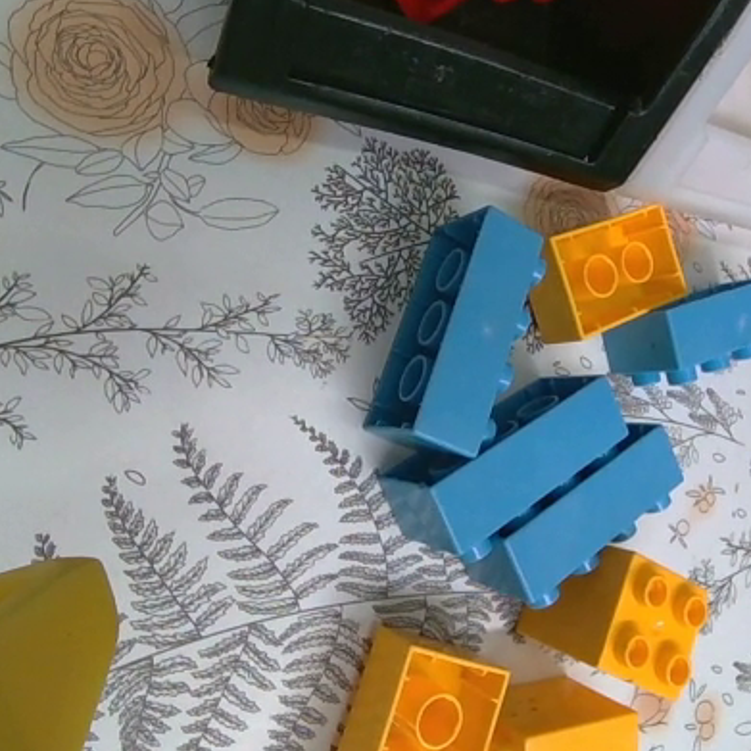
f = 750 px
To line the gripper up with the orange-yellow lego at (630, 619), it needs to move 4.3 centimeters to the right.
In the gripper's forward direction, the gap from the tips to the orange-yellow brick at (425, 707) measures 5.4 centimeters.
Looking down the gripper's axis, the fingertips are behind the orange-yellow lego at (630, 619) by 7.4 centimeters.
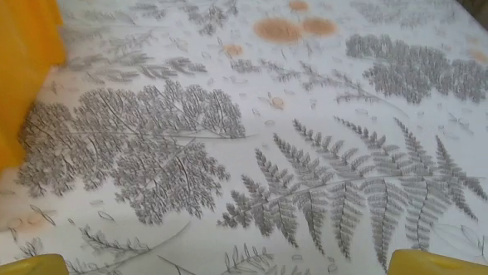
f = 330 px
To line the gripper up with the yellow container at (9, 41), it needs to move 11.2 centimeters to the left.
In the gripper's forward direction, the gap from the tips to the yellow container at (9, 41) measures 10.4 centimeters.
